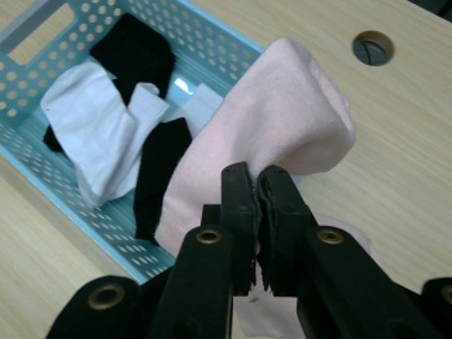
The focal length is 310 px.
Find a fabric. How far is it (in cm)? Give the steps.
Location: (102, 129)
Endpoints: (64, 147), (163, 101)
Span in the image = sqrt((163 - 64)^2 + (147 - 101)^2) = 109 px
True span ≈ 11.3 cm
Distance = focal length * true span / span in the image = 310 * 11.3 / 109 = 32.1 cm
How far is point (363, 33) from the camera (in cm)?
36.5
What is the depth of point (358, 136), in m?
0.33
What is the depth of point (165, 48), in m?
0.35
